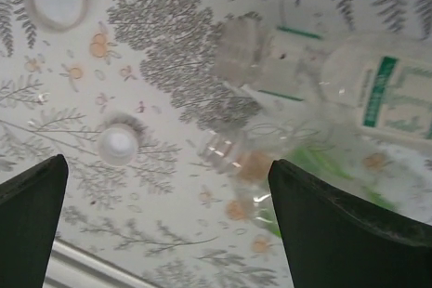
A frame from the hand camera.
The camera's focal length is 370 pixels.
<question>What's the minimum gripper opening that fits around the small white cap at pixel x=120, y=144, in cm? Answer in JSON.</question>
<answer>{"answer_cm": 3.1}</answer>
